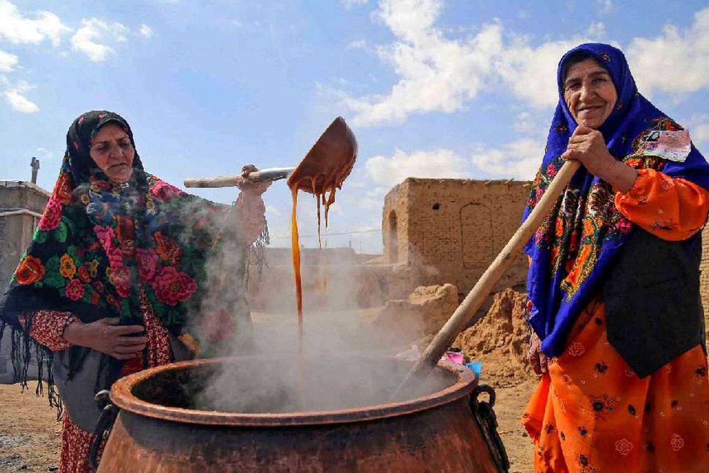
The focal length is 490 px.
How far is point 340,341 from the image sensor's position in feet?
31.6

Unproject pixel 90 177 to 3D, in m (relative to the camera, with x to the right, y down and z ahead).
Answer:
(-1.21, -0.27, 2.28)

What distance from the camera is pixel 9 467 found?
405cm

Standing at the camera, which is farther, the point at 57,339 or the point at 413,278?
the point at 413,278

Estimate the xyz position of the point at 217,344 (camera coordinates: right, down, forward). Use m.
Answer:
(-0.66, 0.53, 2.40)

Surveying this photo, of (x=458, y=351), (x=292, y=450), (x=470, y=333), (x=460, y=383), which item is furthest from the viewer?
(x=470, y=333)

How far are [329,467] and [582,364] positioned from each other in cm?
113

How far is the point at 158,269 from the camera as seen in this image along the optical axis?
2291mm

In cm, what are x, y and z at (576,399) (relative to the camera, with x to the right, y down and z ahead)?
(81, 60, 180)

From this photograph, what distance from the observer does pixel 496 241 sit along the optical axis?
1492cm

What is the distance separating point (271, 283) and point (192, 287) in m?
12.4

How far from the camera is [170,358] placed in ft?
7.47

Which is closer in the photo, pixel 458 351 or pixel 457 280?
pixel 458 351

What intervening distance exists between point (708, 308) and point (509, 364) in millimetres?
5406

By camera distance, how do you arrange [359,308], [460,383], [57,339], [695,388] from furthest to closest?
[359,308]
[57,339]
[695,388]
[460,383]

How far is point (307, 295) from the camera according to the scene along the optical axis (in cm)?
1412

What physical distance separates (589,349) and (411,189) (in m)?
12.7

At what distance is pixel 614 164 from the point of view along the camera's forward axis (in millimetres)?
1673

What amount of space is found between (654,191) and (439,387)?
964 millimetres

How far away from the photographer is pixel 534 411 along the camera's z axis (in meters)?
2.13

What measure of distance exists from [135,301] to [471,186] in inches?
528

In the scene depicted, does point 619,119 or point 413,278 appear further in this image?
point 413,278

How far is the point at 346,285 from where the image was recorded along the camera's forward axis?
44.7 ft
